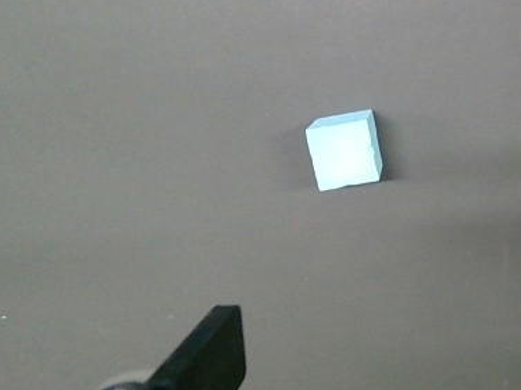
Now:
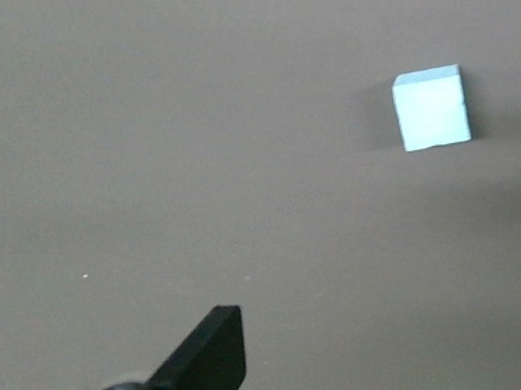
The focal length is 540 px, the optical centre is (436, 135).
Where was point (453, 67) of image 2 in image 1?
[367, 111]
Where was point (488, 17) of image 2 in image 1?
[400, 65]
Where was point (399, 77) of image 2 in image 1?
[316, 120]
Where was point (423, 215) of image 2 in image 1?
[342, 253]
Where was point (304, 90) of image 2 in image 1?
[227, 132]
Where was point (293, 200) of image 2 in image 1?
[216, 238]
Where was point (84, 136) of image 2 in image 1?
[8, 176]
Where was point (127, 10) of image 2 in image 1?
[56, 54]
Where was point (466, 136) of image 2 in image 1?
[377, 177]
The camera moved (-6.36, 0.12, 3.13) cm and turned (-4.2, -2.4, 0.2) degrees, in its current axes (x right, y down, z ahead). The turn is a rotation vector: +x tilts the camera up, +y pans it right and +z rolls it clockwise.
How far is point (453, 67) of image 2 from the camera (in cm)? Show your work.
Match in image 1: (367, 111)
Lens distortion: small
With the camera's turn undone = (367, 111) rotated by (4.2, 2.4, -0.2) degrees = (389, 72)
Disparity in x = 389 - 453 = -64 px
Pixels from centre = 389 - 436 = -47 px
Depth = (focal length · move right - pixels from centre · move ahead) / disparity = (540 · (-6.36) - (-47) · 3.13) / (-64) = (-3434.4 - (-147.11)) / (-64) = -3287.29 / (-64) = 51.4 cm
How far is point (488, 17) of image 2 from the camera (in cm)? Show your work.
Match in image 1: (400, 65)
Lens distortion: small
With the camera's turn undone = (400, 65) rotated by (4.2, 2.4, -0.2) degrees = (422, 25)
Disparity in x = 422 - 488 = -66 px
Pixels from centre = 422 - 436 = -14 px
Depth = (focal length · move right - pixels from centre · move ahead) / disparity = (540 · (-6.36) - (-14) · 3.13) / (-66) = (-3434.4 - (-43.82)) / (-66) = -3390.58 / (-66) = 51.4 cm
